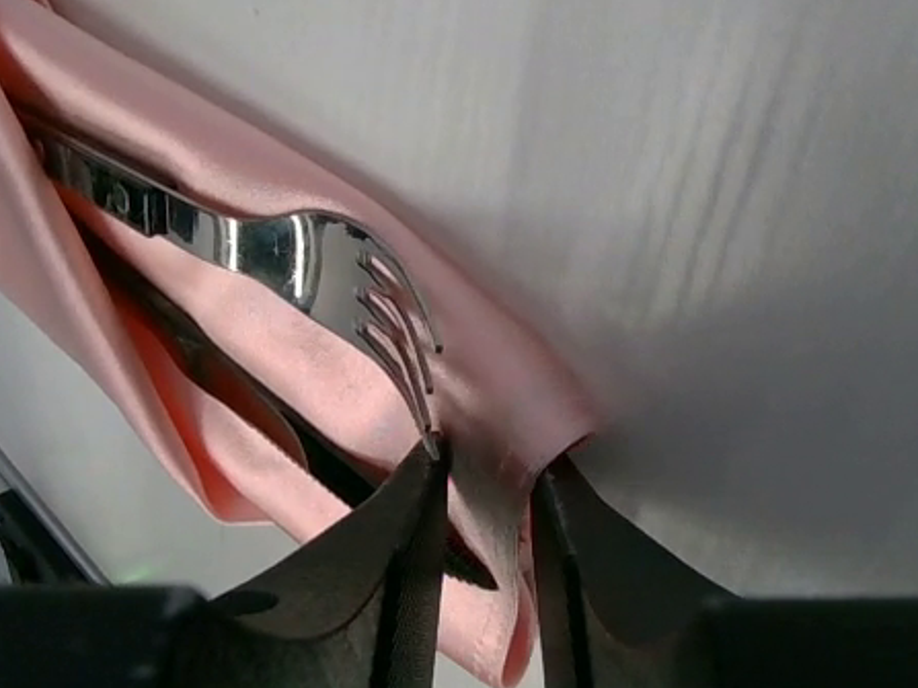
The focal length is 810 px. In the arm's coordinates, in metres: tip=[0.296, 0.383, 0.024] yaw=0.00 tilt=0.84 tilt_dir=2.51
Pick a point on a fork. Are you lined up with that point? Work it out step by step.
Fork: pixel (317, 259)
Going straight down, the gripper lands at: (485, 449)
Offset right in the picture ≈ -0.041 m
Offset up in the picture ≈ 0.029 m
Picture right, in the arm's axes = (cos(yaw), sin(yaw)) = (cos(0.00), sin(0.00)) = (1.000, 0.000)
Picture up, in the arm's axes = (-sin(yaw), cos(yaw)) = (0.000, 1.000)
Move = offset right · picture right + offset up · picture up = -0.041 · (1.000, 0.000) + 0.029 · (0.000, 1.000) = (-0.041, 0.029) m
Goal = tip + move = (0.296, 0.383) + (-0.041, 0.029) = (0.255, 0.412) m
Length of the move = √((-0.041)² + 0.029²) = 0.050 m
Lined up (within 0.02 m)? 0.050 ≥ 0.02, so no
